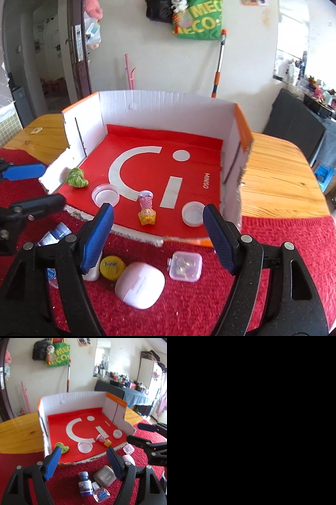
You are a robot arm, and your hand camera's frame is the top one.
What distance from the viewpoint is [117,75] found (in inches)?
41.28

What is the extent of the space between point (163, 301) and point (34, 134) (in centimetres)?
54.1

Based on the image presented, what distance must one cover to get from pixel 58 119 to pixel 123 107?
33.6 cm

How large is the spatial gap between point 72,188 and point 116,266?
15.1 centimetres

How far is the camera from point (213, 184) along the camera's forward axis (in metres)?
0.247

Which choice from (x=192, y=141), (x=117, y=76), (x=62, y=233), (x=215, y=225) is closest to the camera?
(x=215, y=225)

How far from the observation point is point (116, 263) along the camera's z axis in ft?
0.472

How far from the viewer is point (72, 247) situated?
62 mm

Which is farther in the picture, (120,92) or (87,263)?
(120,92)

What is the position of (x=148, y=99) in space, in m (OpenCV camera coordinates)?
(-0.035, -0.127, 0.273)

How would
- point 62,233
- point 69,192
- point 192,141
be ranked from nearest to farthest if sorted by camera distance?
point 62,233 < point 69,192 < point 192,141

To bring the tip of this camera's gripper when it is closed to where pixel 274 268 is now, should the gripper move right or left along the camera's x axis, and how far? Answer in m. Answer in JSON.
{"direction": "right", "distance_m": 0.067}

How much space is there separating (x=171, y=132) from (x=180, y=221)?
6.96 inches

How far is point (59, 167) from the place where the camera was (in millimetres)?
219

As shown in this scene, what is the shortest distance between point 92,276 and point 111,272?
0.079 ft

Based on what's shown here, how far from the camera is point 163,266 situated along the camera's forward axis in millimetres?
160

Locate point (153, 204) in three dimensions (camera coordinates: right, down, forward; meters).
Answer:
(-0.020, 0.052, 0.218)

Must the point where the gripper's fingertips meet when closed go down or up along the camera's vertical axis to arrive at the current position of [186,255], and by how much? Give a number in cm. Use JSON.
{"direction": "down", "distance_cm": 6.6}

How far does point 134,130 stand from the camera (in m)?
0.319

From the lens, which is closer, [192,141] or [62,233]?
[62,233]

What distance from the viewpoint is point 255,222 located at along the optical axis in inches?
8.00

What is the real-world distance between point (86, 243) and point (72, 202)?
17.5 centimetres

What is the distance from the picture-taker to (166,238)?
17.4cm

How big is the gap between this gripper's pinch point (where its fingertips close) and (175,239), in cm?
7.2

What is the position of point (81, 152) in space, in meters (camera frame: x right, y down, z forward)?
(-0.162, -0.029, 0.267)

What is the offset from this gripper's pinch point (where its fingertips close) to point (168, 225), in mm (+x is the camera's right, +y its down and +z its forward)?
(8, 36, 67)

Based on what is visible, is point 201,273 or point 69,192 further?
point 69,192
